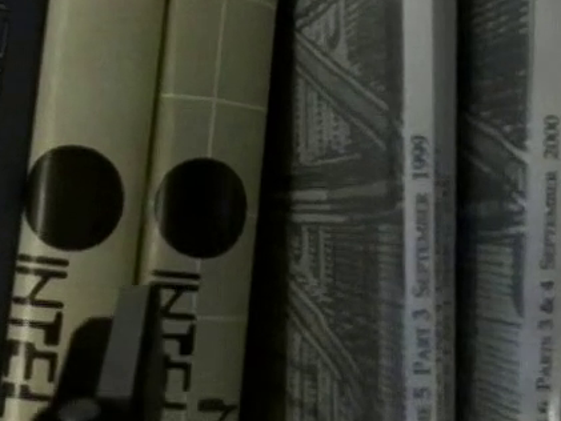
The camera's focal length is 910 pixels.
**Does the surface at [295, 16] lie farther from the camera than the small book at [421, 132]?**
yes

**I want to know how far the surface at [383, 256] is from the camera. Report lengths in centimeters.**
18.3 centimeters

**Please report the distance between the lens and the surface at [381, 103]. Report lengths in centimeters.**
18.5 centimeters

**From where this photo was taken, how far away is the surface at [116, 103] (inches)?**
8.1 inches

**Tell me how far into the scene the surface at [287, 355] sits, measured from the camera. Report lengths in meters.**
0.237 meters

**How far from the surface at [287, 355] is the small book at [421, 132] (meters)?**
0.085 meters

